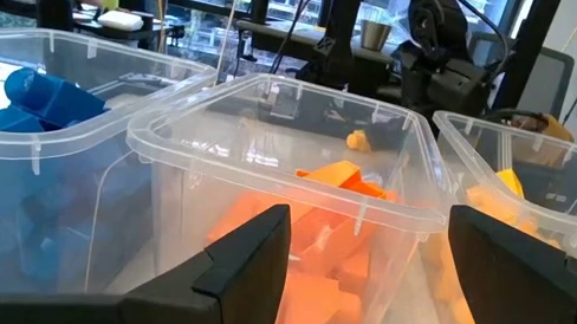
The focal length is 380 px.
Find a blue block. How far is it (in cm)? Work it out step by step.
Location: (39, 92)
Endpoints: (42, 119), (63, 79)
Size in pixels = √((63 − 42)² + (119 − 79)²) = 45 px
Physical size ≈ 3.4 cm
Distance from the camera = focal length × physical size / size in pixels = 380 × 3.4 / 45 = 28.7 cm
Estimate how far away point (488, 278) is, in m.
0.08
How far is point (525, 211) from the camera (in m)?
0.21
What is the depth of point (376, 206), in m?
0.19
